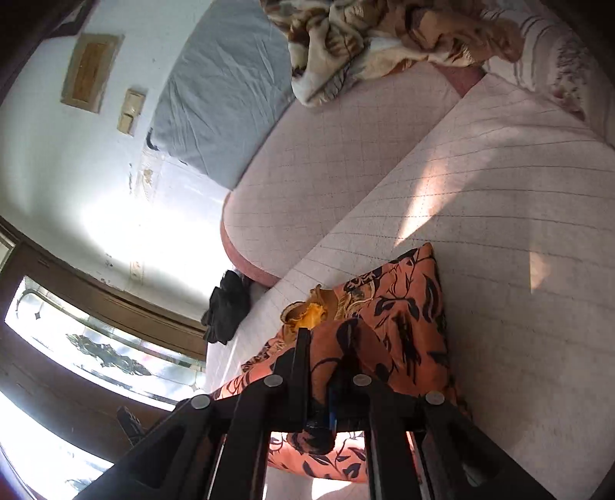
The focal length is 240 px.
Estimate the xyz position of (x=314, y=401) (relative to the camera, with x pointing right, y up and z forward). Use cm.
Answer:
(0.1, -5.0, 8.1)

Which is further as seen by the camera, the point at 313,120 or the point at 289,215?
the point at 289,215

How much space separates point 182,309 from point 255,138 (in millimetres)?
1189

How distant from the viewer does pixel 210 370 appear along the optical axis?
0.86 m

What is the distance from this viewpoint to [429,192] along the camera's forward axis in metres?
0.29

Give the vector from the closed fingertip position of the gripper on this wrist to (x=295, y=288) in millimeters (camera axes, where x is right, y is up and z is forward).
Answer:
(-39, -5, 417)

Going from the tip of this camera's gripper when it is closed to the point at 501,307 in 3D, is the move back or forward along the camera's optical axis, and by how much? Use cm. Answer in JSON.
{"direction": "forward", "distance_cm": 3.5}

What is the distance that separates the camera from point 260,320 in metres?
0.63

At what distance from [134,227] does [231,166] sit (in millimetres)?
695

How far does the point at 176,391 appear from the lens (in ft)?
3.41

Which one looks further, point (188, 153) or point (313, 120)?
point (188, 153)

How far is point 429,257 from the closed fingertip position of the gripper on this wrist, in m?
0.18

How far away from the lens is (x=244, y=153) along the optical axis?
53.5 centimetres

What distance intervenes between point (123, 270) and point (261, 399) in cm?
151.0

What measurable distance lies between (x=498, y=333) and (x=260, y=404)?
8.15 inches

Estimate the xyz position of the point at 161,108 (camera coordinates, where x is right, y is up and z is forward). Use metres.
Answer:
(-0.412, 0.447, 0.439)

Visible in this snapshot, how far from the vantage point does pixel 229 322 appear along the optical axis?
2.231 ft

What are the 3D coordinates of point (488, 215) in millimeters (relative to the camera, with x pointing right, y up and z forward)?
(195, 60, 202)

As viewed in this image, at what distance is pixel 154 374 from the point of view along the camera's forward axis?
1010 mm

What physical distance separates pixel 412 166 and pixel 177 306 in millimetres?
1436

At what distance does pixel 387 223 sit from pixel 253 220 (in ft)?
1.06

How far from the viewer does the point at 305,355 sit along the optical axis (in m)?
0.10

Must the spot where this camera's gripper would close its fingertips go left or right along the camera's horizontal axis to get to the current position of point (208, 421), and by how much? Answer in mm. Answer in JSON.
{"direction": "left", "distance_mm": 34}

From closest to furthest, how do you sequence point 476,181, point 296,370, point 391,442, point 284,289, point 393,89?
1. point 391,442
2. point 296,370
3. point 476,181
4. point 393,89
5. point 284,289

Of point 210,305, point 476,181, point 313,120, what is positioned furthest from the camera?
point 210,305

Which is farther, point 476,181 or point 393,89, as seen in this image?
point 393,89

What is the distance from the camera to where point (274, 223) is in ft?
1.75
